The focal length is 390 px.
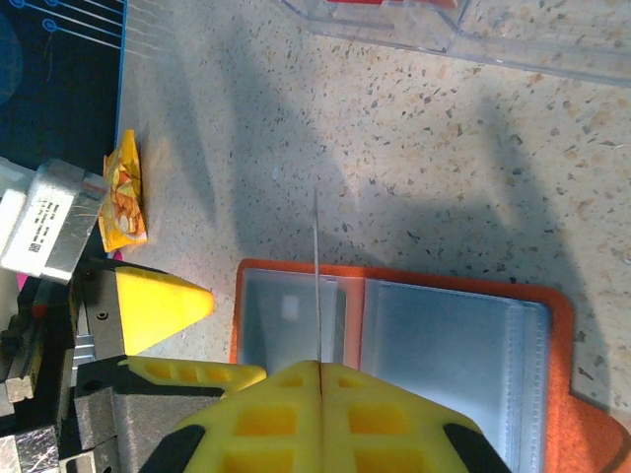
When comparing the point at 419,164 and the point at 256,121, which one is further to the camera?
the point at 256,121

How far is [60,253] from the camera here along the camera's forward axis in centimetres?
14.0

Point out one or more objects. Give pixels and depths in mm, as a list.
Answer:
- orange-red folding wallet (444, 335): 132 mm

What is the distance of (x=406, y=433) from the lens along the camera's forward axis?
64mm

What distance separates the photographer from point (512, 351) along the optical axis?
0.383ft

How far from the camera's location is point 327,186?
19.8 cm

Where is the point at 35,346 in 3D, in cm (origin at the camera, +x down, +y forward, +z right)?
(4.2, 15.0, -11.1)

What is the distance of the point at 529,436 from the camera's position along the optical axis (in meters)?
0.113

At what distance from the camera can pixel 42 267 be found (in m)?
0.139

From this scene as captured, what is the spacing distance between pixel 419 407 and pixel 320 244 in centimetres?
13.5

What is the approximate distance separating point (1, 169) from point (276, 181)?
0.134m

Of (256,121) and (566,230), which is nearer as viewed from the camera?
(566,230)

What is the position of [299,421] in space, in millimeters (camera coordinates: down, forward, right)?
(31, 66, -3)

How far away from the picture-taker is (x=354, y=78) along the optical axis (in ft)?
0.611

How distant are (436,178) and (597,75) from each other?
0.057 m

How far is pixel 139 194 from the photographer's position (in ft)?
1.490

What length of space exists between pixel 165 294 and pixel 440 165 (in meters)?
0.180

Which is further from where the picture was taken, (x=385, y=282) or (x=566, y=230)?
(x=385, y=282)
